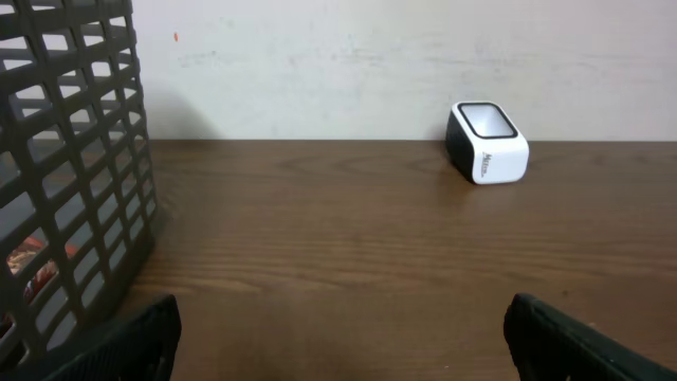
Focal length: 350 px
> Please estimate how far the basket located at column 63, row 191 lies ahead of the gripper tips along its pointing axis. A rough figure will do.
Roughly 4 inches ahead of the tips.
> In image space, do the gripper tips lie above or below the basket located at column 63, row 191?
In the picture, the gripper tips are below the basket located at column 63, row 191.
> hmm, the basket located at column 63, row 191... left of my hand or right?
Left!
